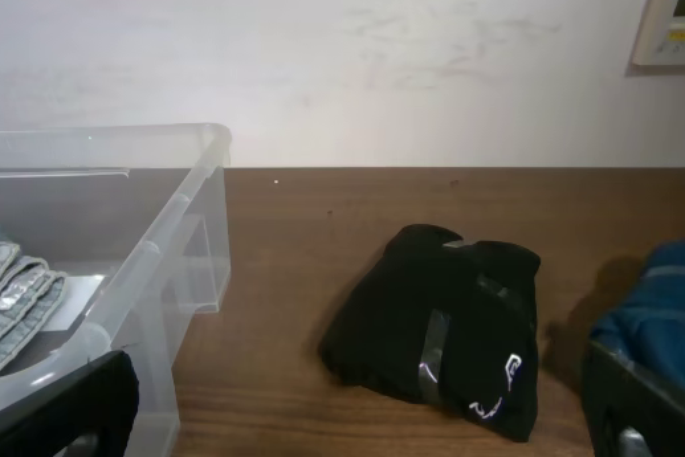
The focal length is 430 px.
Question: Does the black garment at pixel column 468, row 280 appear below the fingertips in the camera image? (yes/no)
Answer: no

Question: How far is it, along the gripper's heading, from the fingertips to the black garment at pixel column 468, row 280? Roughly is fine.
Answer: 0.19 meters

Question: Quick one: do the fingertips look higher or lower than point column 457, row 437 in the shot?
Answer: higher

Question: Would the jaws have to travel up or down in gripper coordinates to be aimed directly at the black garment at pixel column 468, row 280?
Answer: down

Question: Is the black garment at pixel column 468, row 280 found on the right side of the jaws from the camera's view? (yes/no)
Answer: yes

